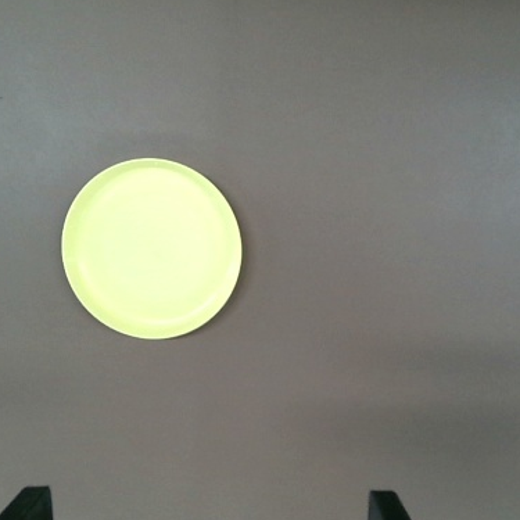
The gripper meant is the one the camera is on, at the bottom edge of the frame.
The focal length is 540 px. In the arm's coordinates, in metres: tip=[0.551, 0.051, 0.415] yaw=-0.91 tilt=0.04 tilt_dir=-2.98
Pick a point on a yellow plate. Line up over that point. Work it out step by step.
Yellow plate: pixel (151, 244)
Going straight down, the gripper lands at: (244, 306)
Gap right in the image ~ -0.095 m
Gap up in the image ~ 0.068 m
Image right, in the arm's axes = (cos(yaw), sin(yaw)) = (cos(-0.91), sin(-0.91)) = (0.614, -0.790)
Image up, in the arm's axes = (-sin(yaw), cos(yaw)) = (0.790, 0.614)
Move = gap right * image right + gap up * image up = -0.095 * (0.614, -0.790) + 0.068 * (0.790, 0.614) = (-0.005, 0.117) m
Goal = tip + move = (0.551, 0.051) + (-0.005, 0.117) = (0.546, 0.168) m
Length of the move = sqrt((-0.005)**2 + 0.117**2) = 0.117 m
Lined up to begin with (within 0.02 m)? 0.117 >= 0.02, so no
